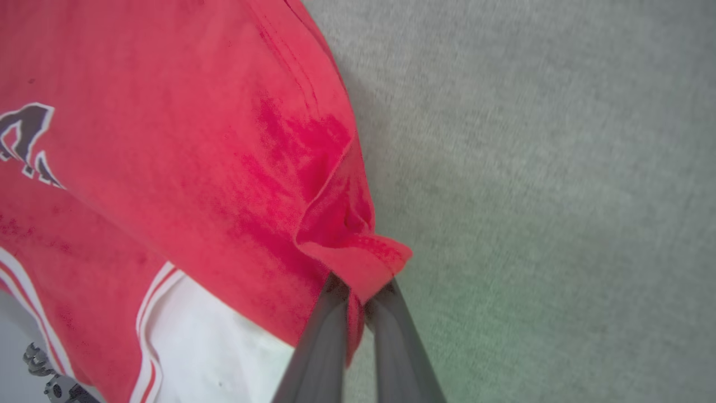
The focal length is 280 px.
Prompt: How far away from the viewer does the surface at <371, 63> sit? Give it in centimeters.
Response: The surface at <371, 63> sits about 13.7 cm away.

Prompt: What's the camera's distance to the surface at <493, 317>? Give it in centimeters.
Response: The surface at <493, 317> sits about 12.3 cm away.

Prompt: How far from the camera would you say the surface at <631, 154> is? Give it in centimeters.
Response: Approximately 11.8 cm.

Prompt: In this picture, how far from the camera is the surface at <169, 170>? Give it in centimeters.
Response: Somewhere near 15.5 cm.

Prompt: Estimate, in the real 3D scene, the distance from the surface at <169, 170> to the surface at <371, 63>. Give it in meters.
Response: About 0.125 m.

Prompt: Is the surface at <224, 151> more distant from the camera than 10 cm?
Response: Yes

